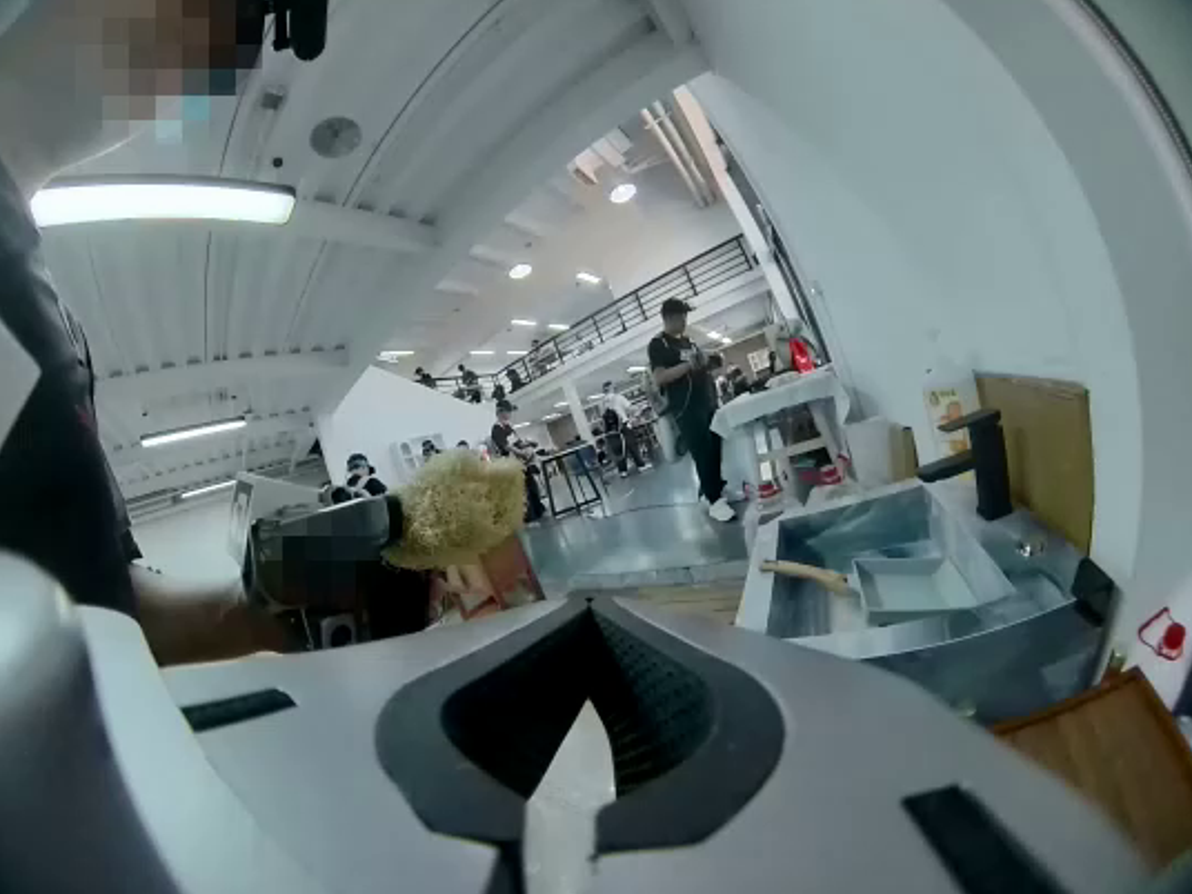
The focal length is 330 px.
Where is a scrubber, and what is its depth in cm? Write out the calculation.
Position in the image: (459, 510)
Endpoints: (451, 565), (460, 449)
Span in the image = sqrt((460 - 451)^2 + (565 - 449)^2) = 116 px
Actual span ≈ 5.6 cm
Distance from the camera = focal length * actual span / span in the image = 330 * 5.6 / 116 = 15.9 cm
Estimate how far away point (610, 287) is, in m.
6.582
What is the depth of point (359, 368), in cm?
311.3
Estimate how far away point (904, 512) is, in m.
0.578
